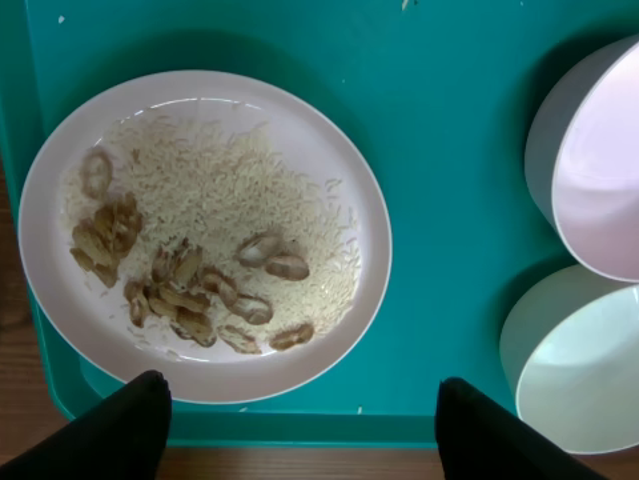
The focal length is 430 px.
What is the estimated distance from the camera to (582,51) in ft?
0.702

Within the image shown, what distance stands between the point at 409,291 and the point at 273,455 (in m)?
0.159

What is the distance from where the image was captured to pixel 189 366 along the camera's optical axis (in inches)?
10.24

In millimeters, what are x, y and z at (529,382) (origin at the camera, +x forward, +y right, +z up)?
(281, 134, -91)

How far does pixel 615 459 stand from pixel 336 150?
339 mm

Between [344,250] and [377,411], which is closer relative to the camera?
[344,250]

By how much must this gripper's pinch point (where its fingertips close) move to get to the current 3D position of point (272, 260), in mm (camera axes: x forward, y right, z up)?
(131, -21, 23)

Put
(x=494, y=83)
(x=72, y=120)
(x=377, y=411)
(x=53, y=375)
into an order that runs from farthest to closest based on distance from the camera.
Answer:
1. (x=377, y=411)
2. (x=53, y=375)
3. (x=494, y=83)
4. (x=72, y=120)

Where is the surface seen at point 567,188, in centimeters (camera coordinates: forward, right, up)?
(23.8, 13.4, 2.8)

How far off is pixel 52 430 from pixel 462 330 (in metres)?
0.280

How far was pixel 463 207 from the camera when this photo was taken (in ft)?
0.794

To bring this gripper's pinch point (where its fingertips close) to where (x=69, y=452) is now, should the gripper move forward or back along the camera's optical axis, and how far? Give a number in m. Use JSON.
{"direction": "back", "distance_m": 0.037}

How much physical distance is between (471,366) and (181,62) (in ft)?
0.826

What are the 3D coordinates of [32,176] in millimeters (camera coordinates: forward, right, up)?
(192, -132, 29)

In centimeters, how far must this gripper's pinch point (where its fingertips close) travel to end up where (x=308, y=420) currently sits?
22.0

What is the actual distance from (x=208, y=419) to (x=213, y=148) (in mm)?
184

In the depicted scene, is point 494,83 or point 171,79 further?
point 494,83

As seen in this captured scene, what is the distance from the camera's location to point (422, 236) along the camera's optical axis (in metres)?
0.247

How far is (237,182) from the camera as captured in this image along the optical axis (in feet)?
0.698

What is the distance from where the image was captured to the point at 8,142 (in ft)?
0.624

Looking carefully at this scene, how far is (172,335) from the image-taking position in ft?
0.817

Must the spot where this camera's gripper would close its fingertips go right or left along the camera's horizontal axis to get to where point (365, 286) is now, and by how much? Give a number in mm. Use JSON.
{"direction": "right", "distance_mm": 30}

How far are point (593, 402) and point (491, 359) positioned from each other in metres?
0.066

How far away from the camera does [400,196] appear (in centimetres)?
23.6

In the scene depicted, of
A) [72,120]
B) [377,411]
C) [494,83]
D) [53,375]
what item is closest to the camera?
[72,120]

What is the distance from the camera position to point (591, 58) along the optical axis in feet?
0.653

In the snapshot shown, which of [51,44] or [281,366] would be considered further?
[281,366]
